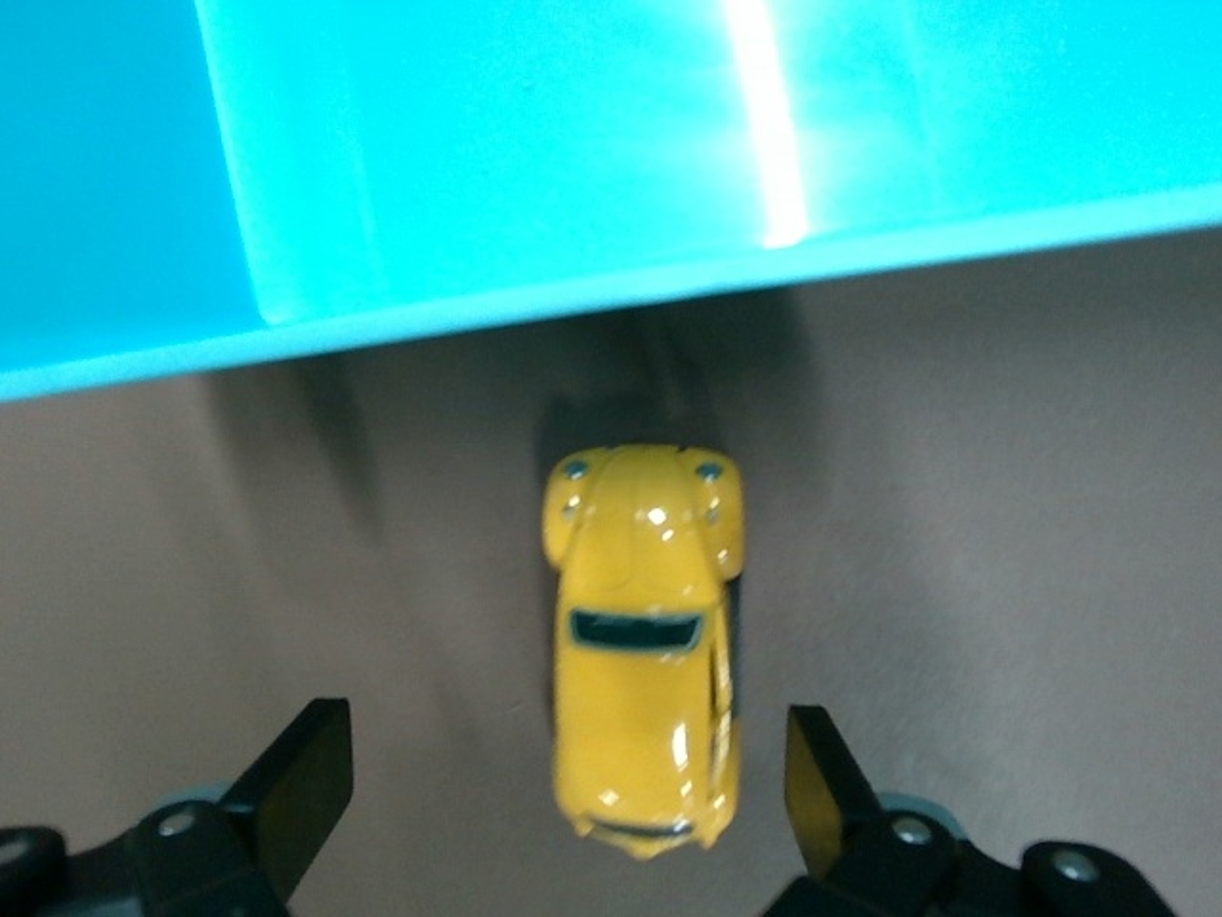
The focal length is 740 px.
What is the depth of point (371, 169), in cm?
18.8
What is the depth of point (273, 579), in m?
0.21
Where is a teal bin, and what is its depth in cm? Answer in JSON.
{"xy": [476, 170], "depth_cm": 18.5}
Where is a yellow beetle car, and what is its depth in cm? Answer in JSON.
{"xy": [644, 640], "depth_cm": 16.6}
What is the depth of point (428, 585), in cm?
20.5
